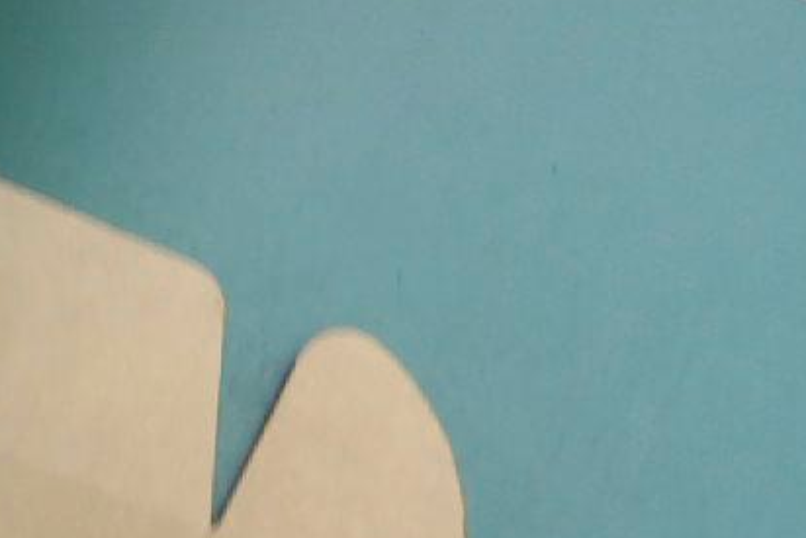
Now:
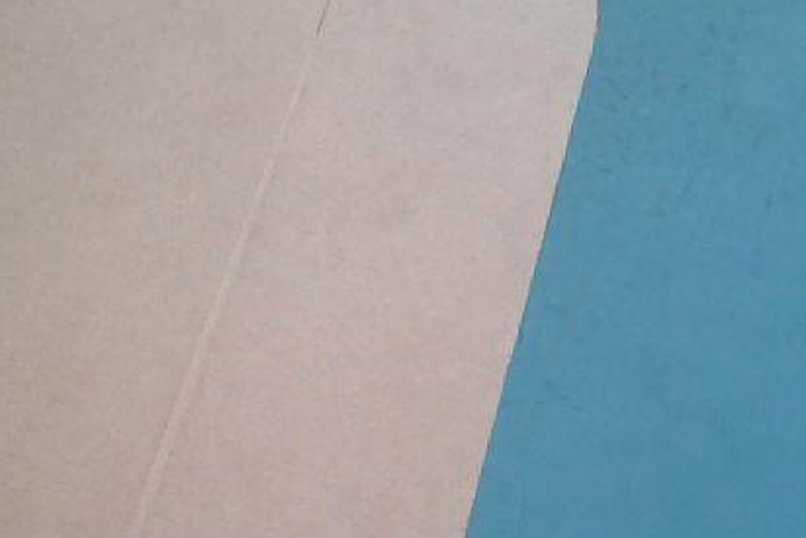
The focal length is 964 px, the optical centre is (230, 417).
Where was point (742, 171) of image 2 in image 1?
out of view
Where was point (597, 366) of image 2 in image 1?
out of view
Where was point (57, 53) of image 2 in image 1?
out of view
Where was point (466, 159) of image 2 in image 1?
out of view
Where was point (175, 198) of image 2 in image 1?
out of view
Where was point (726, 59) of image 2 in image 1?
out of view
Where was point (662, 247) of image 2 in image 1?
out of view
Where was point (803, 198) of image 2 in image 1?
out of view
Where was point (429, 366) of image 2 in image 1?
out of view
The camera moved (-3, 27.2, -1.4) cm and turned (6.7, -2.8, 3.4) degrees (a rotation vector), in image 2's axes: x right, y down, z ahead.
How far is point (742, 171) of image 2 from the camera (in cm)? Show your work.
In image 1: out of view, so can't triangulate
Depth by eye ≈ 36.0 cm
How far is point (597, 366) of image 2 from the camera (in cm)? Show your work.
In image 1: out of view, so can't triangulate
Depth by eye ≈ 32.9 cm
